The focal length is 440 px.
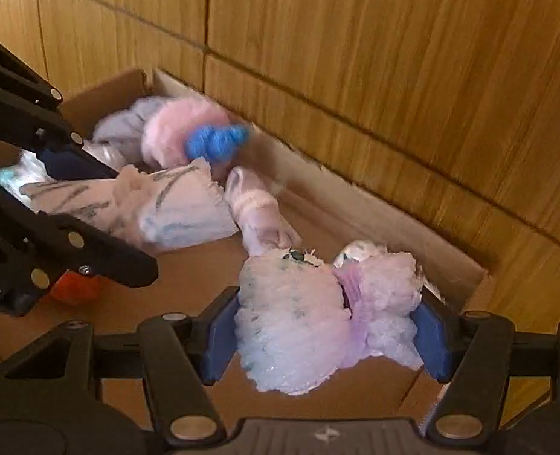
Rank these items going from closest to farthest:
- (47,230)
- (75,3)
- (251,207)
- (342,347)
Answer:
(342,347) < (47,230) < (251,207) < (75,3)

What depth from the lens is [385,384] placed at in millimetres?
216

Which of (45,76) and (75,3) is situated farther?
(45,76)

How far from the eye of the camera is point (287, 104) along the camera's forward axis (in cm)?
26.6

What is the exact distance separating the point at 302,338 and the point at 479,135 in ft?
0.46

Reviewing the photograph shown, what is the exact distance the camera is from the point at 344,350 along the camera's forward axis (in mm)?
119

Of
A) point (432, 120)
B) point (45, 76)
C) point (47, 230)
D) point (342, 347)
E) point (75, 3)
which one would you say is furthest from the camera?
point (45, 76)

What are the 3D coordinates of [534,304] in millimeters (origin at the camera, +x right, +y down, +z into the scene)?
(141, 47, 222)

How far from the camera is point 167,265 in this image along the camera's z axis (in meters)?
0.26

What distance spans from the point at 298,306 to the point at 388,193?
15.2 centimetres

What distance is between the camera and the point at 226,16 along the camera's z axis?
259 millimetres

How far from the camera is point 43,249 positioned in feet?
0.45

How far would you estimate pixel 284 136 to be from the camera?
28.1 cm

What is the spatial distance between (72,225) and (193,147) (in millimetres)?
140

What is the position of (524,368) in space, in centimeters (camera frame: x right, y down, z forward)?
(4.9, 3.1, 8.0)

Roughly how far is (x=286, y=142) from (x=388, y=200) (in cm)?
7.5

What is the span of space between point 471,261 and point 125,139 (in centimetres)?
22.9

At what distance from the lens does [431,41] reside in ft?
0.61

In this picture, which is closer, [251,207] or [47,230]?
[47,230]

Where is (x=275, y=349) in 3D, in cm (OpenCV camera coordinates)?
(-0.2, 3.2, 11.4)

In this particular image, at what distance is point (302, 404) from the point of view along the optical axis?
0.21 m

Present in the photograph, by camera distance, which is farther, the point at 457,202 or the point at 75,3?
the point at 75,3

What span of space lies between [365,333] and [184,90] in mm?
249
